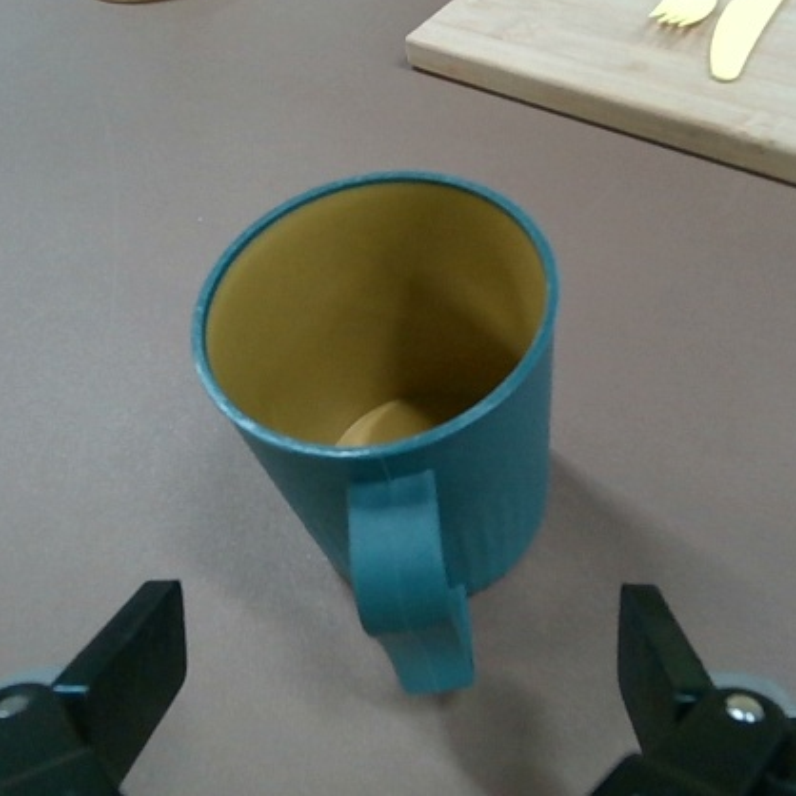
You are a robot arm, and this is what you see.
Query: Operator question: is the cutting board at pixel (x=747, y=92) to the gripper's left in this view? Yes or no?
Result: no
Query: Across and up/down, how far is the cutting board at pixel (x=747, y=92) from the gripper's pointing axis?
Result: Shift 0.143 metres to the right and 0.161 metres up.
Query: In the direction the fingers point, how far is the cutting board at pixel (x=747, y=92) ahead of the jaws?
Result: Estimated 0.176 metres.
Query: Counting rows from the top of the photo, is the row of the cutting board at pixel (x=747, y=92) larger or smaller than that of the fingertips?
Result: The row number is smaller for the cutting board at pixel (x=747, y=92).
